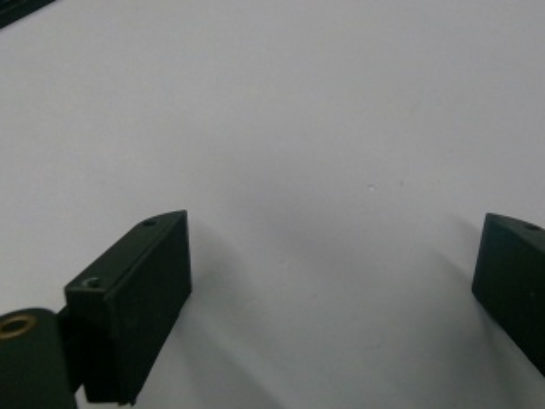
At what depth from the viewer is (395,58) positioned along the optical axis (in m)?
0.145

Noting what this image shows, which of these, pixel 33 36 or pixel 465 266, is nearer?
pixel 465 266

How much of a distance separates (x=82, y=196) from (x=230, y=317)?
0.062 metres

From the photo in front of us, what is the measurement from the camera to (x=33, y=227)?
116mm

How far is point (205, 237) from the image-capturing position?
0.112m

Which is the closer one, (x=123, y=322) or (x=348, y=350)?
(x=123, y=322)

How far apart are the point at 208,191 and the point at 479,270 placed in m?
0.082

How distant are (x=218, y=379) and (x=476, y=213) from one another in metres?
0.089

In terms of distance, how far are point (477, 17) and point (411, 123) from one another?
0.071 meters

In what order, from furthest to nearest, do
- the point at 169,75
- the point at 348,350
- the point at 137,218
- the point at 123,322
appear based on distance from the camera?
the point at 169,75
the point at 137,218
the point at 348,350
the point at 123,322

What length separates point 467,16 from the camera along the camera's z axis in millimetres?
156

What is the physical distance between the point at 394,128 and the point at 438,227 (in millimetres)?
39

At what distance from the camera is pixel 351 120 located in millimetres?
131

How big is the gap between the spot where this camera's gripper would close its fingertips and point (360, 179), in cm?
2.2

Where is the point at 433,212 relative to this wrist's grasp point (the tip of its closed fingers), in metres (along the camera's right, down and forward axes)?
(0.034, -0.006, 0.001)

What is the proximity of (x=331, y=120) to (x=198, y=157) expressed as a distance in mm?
48

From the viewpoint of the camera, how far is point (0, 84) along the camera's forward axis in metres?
0.145

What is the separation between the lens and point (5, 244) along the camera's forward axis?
113 millimetres

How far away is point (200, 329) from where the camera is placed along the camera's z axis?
9.9 centimetres

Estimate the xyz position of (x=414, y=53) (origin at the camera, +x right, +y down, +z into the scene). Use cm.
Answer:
(5.8, -6.1, 14.6)

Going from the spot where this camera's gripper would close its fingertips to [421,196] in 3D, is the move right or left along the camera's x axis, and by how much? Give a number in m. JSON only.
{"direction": "right", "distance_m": 0.032}

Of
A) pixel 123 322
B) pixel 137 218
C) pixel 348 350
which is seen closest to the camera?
pixel 123 322

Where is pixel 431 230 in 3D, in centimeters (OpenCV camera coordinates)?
(4.8, 0.8, 10.9)

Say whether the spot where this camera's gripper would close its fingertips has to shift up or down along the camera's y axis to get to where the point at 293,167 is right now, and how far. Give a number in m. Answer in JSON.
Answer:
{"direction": "up", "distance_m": 0.021}

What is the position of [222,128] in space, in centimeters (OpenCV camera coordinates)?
(-1.7, -2.7, 13.1)

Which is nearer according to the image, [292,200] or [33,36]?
[292,200]

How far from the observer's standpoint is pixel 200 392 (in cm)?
9.2
